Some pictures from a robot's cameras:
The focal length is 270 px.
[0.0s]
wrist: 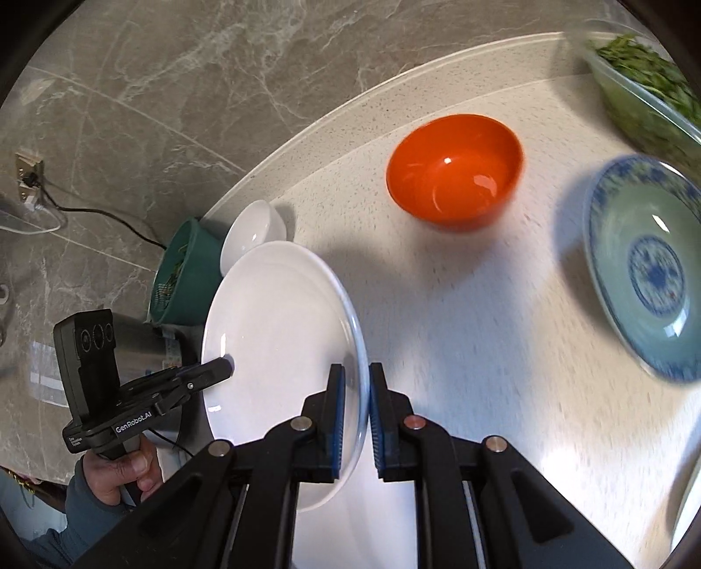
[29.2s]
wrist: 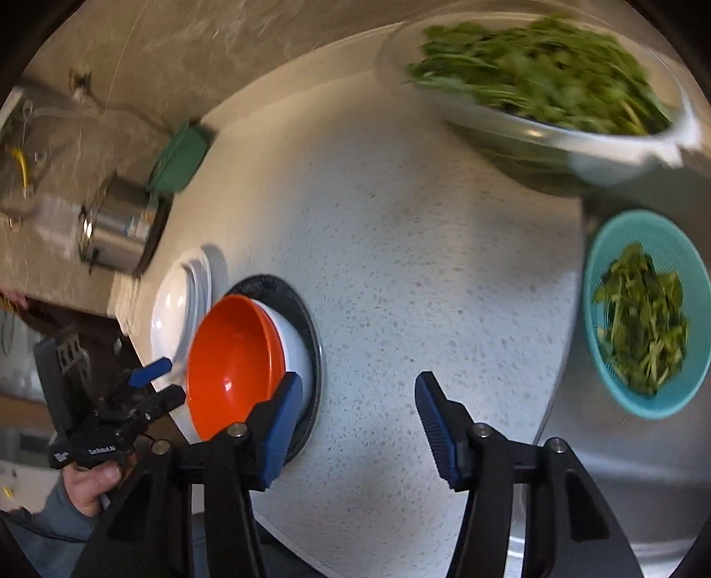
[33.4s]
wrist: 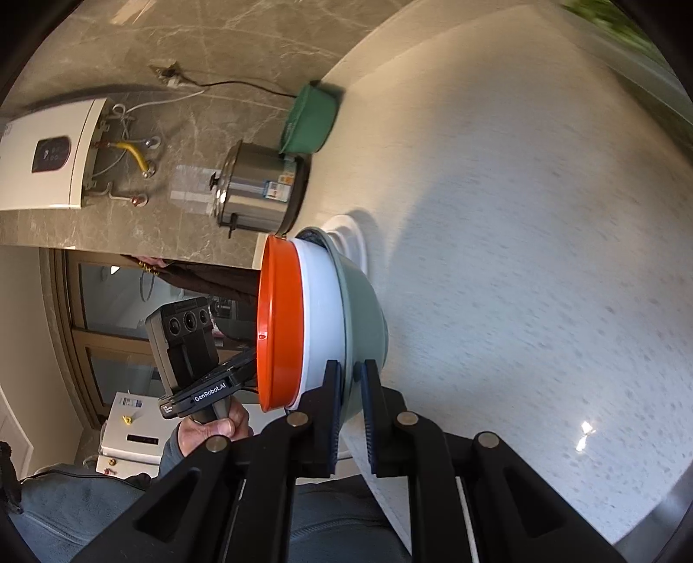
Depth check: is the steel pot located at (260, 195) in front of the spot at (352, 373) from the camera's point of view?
No.

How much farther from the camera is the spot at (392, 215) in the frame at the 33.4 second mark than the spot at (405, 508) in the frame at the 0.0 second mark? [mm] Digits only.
130

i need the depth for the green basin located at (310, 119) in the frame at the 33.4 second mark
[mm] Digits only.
483

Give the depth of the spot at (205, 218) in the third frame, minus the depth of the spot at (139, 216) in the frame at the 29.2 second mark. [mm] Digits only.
290

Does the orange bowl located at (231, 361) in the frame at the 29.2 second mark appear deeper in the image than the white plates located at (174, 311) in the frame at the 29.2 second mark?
No.

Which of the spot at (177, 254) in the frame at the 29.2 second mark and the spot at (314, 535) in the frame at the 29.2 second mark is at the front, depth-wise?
spot at (314, 535) in the frame at the 29.2 second mark

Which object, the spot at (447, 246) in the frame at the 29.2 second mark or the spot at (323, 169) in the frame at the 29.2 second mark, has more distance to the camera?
spot at (323, 169) in the frame at the 29.2 second mark

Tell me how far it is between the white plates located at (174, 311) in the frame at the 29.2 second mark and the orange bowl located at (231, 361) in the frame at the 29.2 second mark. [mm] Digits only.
181

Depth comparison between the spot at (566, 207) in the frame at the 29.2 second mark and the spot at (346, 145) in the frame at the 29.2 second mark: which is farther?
spot at (346, 145) in the frame at the 29.2 second mark

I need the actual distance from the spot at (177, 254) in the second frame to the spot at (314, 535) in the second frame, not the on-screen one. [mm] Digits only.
498

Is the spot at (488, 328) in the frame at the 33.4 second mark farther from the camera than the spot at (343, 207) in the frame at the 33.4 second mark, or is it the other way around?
spot at (343, 207) in the frame at the 33.4 second mark

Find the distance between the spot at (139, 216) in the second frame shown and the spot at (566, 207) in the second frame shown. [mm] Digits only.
730

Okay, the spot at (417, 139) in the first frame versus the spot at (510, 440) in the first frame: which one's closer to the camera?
spot at (510, 440) in the first frame

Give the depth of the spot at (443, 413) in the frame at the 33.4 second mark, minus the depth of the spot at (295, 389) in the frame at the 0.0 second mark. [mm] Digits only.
33

